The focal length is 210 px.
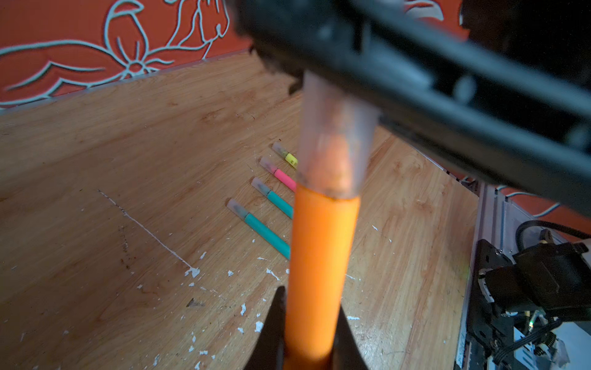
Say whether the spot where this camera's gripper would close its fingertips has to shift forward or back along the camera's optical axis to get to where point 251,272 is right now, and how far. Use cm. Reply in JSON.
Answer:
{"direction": "forward", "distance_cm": 19.2}

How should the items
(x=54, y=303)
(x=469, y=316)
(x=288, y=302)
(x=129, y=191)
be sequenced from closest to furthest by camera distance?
1. (x=288, y=302)
2. (x=54, y=303)
3. (x=129, y=191)
4. (x=469, y=316)

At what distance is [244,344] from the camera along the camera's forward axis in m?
0.242

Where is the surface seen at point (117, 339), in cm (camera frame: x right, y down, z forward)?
(-19.1, 15.8, 21.6)

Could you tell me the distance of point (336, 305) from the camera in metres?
0.064

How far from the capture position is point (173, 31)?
0.447 meters

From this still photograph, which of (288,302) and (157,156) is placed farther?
(157,156)

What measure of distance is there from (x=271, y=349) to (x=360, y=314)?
0.281m

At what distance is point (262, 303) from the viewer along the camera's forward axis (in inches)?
10.61

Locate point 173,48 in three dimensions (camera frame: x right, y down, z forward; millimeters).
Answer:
(-288, -273, 468)

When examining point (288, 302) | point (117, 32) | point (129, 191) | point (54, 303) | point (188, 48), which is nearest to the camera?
point (288, 302)

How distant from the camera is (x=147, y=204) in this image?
0.296 m

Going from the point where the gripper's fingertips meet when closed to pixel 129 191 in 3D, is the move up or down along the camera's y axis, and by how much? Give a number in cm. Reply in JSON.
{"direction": "up", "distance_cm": 3.2}

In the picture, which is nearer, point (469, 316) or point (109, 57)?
point (469, 316)

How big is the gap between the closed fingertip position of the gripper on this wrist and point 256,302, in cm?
20.9

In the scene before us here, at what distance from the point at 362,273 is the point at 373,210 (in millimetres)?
120

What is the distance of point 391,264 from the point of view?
0.351 meters

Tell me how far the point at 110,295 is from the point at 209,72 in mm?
439

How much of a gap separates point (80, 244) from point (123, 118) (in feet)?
0.685

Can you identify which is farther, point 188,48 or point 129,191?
point 188,48

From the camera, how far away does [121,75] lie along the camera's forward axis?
422mm

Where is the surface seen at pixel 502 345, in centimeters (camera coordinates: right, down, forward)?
(31.4, 24.3, 32.2)

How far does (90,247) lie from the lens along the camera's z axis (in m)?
0.251

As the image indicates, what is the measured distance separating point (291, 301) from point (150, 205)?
314mm

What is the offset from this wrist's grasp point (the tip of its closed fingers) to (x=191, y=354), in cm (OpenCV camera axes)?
(-11.8, 12.9, 13.1)

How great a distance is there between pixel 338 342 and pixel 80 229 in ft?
1.127

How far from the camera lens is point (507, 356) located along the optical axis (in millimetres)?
318
